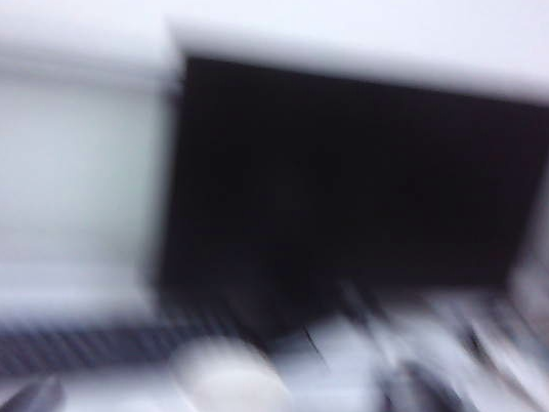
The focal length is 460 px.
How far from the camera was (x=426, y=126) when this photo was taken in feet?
1.886

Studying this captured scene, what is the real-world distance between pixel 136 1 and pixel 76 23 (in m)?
0.077

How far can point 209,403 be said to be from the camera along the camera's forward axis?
0.385 m

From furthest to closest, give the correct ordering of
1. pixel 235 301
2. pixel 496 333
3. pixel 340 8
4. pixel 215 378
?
1. pixel 496 333
2. pixel 340 8
3. pixel 235 301
4. pixel 215 378

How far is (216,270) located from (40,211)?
9.47 inches

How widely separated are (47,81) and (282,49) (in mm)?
302

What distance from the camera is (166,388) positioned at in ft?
1.786

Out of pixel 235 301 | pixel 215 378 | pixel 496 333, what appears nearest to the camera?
pixel 215 378

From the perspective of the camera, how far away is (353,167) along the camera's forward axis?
56.8 centimetres

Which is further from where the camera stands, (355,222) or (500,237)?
(500,237)

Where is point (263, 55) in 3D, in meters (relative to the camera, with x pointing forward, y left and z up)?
(0.502, 0.012, 0.163)

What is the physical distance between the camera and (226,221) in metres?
0.548

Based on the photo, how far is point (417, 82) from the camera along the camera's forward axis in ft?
1.823

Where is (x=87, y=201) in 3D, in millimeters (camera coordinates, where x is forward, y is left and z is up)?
(604, 244, 6)

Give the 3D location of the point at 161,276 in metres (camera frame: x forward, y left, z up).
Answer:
(0.548, 0.133, -0.083)

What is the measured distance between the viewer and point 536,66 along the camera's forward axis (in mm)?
763

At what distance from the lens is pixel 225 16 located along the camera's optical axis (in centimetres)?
60.5

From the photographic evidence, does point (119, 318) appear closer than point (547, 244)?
Yes

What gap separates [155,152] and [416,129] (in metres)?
0.335

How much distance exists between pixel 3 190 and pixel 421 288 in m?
0.559

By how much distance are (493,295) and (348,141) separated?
33.3 cm

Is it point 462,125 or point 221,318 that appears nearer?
point 462,125

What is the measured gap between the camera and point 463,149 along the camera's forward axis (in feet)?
1.958
